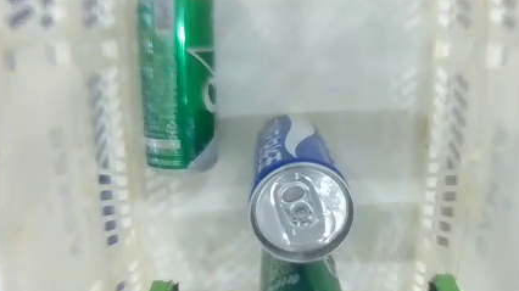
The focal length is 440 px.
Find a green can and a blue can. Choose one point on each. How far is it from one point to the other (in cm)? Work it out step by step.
Green can: at (179, 71), depth ≈ 26.7 cm
Blue can: at (299, 191), depth ≈ 20.6 cm
Difference in the image plane ≈ 10.1 cm
Depth difference = 26.7 - 20.6 = 6.1 cm
Total distance = √(difference in the image plane² + depth difference²) = √(10.1² + 6.1²) = 11.8 cm
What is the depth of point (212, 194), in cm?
34.5
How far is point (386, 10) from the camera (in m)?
0.303
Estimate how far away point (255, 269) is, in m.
0.364
